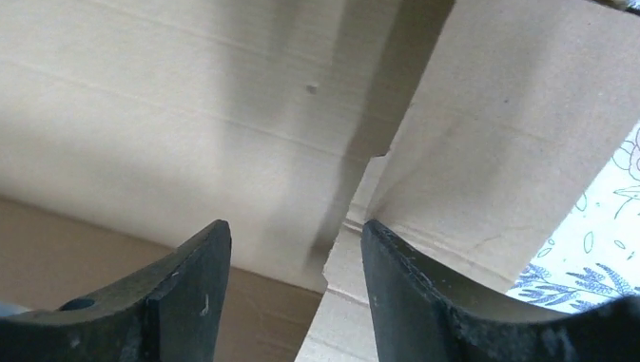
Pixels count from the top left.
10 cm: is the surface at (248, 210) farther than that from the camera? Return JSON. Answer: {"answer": true}
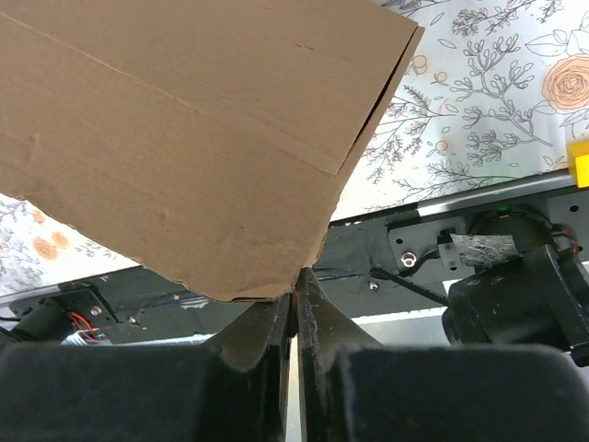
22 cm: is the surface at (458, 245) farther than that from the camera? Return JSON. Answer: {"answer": true}
